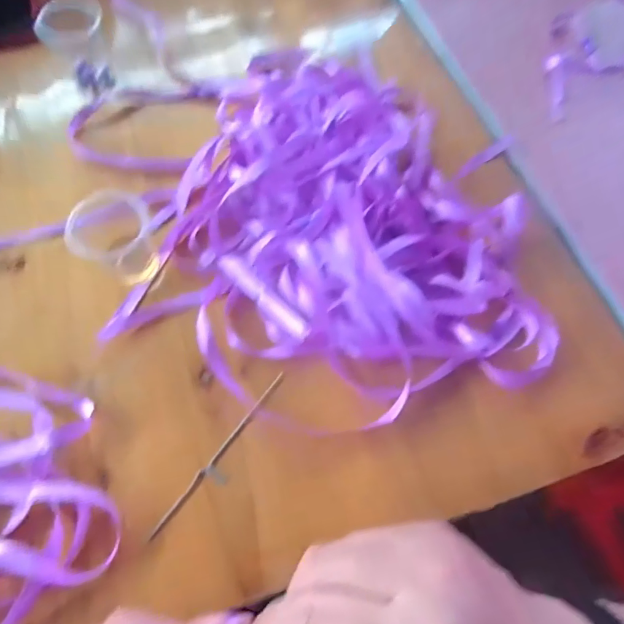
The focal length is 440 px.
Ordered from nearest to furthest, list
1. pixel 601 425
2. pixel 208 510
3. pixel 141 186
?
pixel 208 510
pixel 601 425
pixel 141 186

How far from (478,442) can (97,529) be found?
23.4 cm

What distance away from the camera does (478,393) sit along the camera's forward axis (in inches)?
11.60

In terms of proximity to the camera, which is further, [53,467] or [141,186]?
[141,186]

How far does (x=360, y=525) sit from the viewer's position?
0.261 metres

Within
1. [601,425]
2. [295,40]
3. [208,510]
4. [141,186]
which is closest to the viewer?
[208,510]

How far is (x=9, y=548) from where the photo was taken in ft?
0.781

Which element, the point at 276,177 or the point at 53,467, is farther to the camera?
the point at 276,177

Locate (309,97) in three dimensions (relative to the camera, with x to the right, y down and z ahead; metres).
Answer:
(-0.002, -0.177, 0.363)

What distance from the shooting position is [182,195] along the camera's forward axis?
332mm

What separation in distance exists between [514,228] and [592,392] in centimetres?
12.6

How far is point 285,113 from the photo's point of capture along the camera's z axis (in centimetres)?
34.9

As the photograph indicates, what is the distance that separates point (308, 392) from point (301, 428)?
2.4cm

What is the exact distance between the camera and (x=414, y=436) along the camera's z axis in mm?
277

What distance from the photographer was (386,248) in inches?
11.90

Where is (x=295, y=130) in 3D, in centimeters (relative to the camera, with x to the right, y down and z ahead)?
(-1.3, -14.0, 34.0)

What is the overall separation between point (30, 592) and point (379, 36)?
1.720 feet

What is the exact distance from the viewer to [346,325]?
0.969 ft

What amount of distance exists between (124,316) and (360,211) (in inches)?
7.08

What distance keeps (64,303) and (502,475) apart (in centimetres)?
31.7

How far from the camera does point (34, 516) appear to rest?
0.252 m

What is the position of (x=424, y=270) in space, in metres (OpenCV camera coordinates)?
(0.079, -0.029, 0.312)

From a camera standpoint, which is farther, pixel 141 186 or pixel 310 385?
pixel 141 186
